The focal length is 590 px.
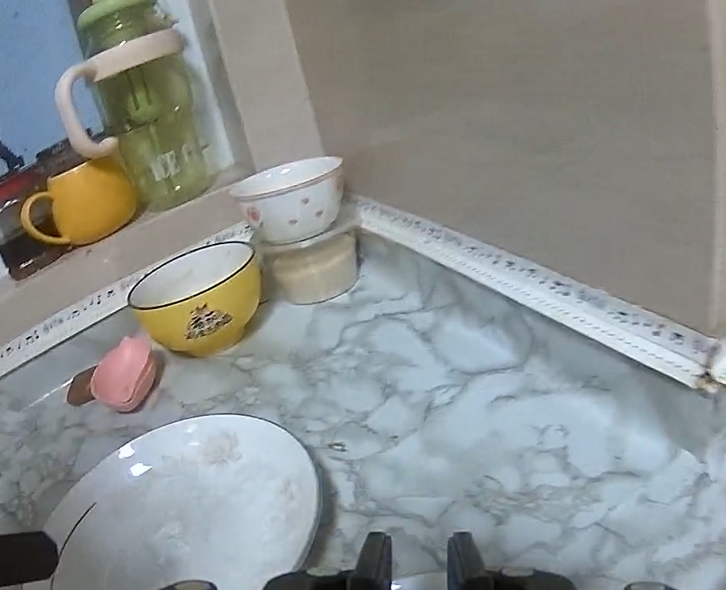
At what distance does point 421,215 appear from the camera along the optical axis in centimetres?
53.1

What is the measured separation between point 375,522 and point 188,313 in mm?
267

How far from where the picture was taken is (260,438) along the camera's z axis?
378 mm

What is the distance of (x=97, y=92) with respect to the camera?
578 mm

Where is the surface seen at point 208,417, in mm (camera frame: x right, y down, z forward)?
(-108, 82, 403)

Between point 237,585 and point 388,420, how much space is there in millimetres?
160

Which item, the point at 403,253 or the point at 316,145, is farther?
the point at 316,145

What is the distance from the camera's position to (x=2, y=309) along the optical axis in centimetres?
55.5

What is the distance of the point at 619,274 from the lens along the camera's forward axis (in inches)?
13.12

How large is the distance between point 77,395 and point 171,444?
215mm

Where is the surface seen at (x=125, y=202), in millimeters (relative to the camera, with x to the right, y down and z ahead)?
(-256, -107, 611)

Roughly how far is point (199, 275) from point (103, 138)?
0.19m

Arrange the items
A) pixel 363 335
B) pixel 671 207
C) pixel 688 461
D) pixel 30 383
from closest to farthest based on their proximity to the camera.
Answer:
1. pixel 671 207
2. pixel 688 461
3. pixel 363 335
4. pixel 30 383

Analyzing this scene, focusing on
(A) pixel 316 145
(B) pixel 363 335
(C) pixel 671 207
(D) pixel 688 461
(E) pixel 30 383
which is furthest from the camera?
(A) pixel 316 145

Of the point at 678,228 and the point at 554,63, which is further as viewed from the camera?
the point at 554,63

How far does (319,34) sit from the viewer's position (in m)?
0.56

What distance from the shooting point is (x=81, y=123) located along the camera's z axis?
0.53 m

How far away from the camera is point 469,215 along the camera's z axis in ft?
1.51

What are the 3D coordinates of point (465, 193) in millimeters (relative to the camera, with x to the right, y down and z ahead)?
(77, -79, 452)

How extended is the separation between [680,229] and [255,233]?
40.9cm

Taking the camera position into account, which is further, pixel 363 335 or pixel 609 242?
pixel 363 335

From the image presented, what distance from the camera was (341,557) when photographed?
31.1 centimetres

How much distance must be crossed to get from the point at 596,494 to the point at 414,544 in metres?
0.11
